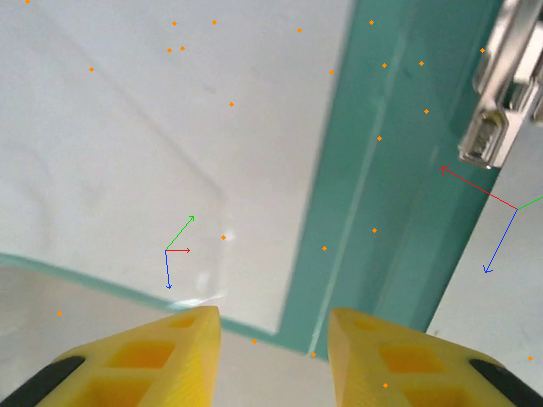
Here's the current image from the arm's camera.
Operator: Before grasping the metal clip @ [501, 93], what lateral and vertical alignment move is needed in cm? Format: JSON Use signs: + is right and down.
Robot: {"right_cm": 6.6, "down_cm": -5.8}
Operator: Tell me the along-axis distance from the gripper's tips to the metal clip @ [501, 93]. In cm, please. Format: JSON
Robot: {"estimate_cm": 3.3}
